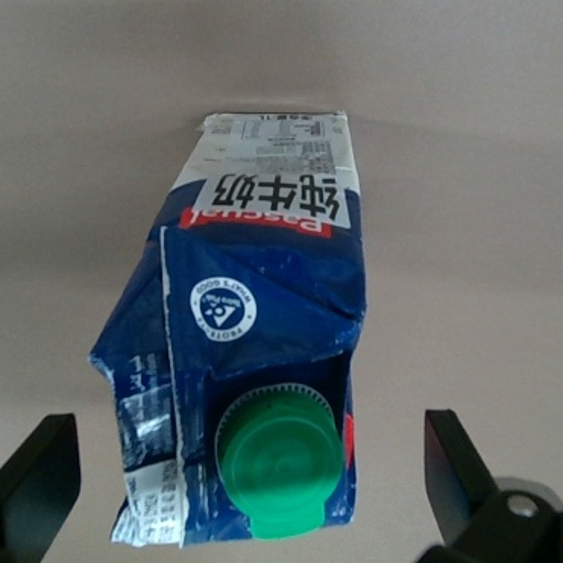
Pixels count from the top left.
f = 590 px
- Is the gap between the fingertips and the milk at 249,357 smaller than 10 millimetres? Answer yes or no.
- No.
